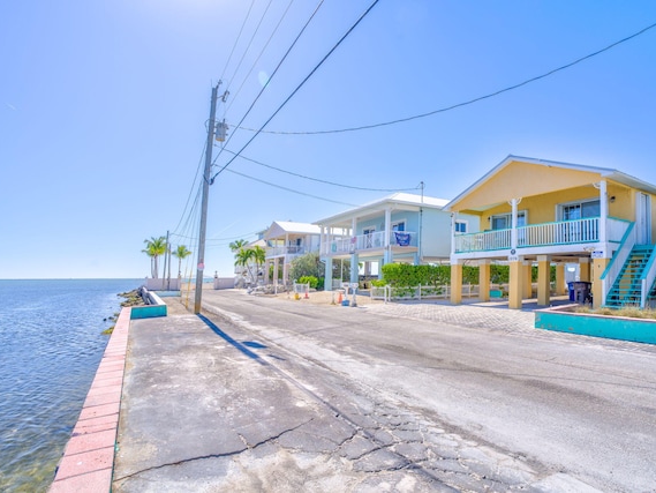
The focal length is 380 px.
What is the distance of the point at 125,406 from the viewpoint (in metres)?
4.60

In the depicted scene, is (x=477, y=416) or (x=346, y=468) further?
(x=477, y=416)

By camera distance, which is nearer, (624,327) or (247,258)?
(624,327)

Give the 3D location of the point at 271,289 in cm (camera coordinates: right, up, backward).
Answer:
(-515, -391, -3497)

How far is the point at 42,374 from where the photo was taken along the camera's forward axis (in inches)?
358

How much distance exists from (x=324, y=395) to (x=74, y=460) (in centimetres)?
281

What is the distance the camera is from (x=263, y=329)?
457 inches

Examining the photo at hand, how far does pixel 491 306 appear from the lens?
673 inches

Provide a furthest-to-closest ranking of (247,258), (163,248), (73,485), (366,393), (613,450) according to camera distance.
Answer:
(163,248), (247,258), (366,393), (613,450), (73,485)

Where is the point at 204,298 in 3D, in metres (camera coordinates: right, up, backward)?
(-9.39, -3.97, -29.19)

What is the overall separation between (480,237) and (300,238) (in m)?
27.4

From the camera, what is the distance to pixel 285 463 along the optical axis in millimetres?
3227

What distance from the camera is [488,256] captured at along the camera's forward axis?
58.8 feet

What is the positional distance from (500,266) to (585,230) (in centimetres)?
1066

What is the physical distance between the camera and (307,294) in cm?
2658

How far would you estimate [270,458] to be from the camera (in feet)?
10.8

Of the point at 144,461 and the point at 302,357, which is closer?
the point at 144,461

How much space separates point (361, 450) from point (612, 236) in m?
14.6

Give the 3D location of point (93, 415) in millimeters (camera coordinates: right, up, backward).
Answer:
(-2578, -1856, -4221)

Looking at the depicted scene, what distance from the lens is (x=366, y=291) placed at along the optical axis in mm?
28871

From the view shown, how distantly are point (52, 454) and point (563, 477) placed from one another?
5420 millimetres

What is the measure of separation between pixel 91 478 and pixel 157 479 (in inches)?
18.8

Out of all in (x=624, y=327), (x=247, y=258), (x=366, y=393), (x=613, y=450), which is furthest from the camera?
(x=247, y=258)
